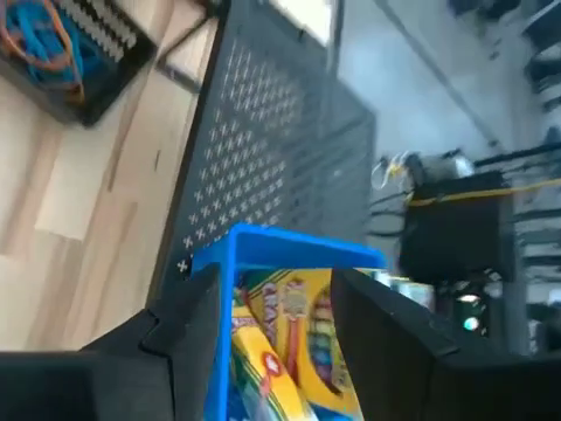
Determine whether the gripper is lined up with the blue bin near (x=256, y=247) to a tolerance of 2 cm.

no

At what distance from the camera does the blue bin appear? I need it in cm. Reply in plain English.

The blue bin sits about 22.6 cm away.

